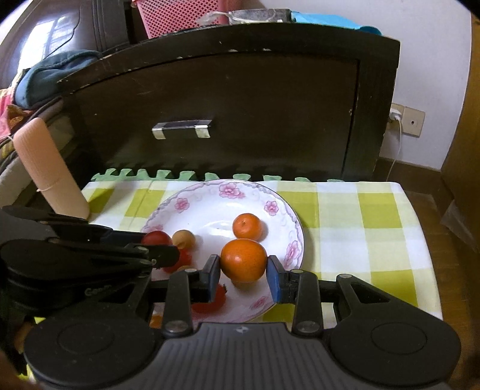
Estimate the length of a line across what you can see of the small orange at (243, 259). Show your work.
Physical size: about 2.9 cm
Edges: (243, 238), (243, 282)
Apparent size = 282 - 238 = 44 px
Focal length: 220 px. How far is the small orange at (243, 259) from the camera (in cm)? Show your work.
Depth = focal length * physical size / apparent size = 220 * 2.9 / 44 = 14.5 cm
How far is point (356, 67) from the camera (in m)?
0.189
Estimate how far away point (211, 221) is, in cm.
27.7
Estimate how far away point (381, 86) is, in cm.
19.2
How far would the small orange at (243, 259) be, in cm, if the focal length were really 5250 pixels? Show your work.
Depth = focal length * physical size / apparent size = 5250 * 2.9 / 44 = 346.0 cm
